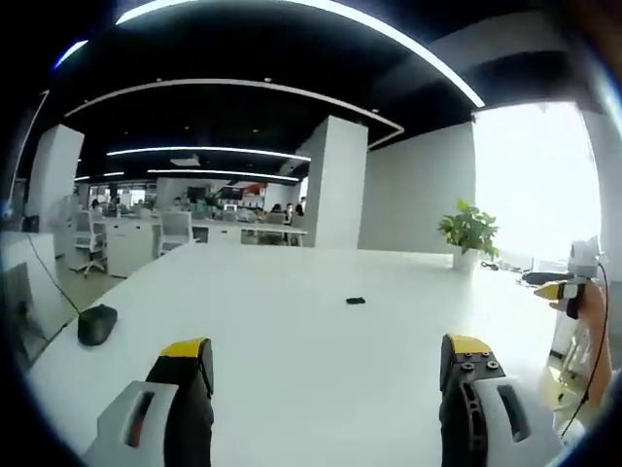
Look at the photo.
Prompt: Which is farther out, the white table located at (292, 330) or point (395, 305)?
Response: Probably point (395, 305).

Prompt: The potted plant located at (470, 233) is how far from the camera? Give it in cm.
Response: Roughly 80.9 centimeters from the viewpoint.

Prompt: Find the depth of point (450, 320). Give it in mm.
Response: Roughly 354 millimeters.

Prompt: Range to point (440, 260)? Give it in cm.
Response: Roughly 120.2 centimeters.

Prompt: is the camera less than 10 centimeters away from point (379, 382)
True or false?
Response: False

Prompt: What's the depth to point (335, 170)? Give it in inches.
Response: It's 113.4 inches away.

